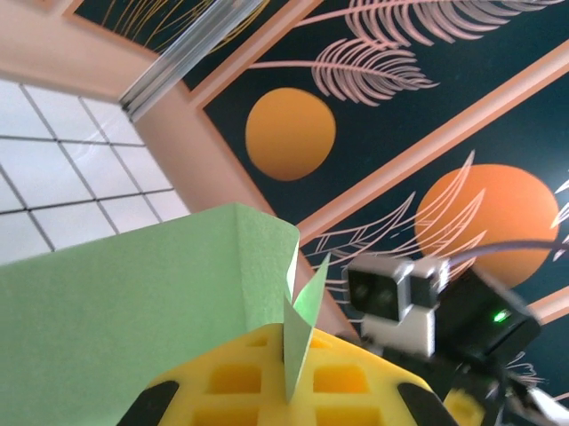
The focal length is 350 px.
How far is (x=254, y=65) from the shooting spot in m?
0.69

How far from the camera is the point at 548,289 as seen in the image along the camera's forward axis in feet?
2.00

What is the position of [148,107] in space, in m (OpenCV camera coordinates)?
(-0.290, -0.231, 0.751)

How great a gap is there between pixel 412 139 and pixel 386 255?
219 mm

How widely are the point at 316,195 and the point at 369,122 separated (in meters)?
0.17

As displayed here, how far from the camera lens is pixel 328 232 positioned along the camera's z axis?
695mm

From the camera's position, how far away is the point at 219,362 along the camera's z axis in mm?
71

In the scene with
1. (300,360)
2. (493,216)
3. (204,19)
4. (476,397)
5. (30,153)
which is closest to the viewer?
(300,360)

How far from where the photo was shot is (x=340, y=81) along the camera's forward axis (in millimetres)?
649

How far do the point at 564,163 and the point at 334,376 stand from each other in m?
0.68

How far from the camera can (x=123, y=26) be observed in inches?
22.14

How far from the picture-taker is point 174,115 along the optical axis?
2.433 ft

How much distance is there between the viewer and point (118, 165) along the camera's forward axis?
56.8 cm

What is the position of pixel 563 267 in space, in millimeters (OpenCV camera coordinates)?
(481, 90, 597)

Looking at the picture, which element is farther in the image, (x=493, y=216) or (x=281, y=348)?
(x=493, y=216)

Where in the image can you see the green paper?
(107,302)

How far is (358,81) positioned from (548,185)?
0.37 m

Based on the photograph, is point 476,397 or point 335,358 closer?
point 335,358
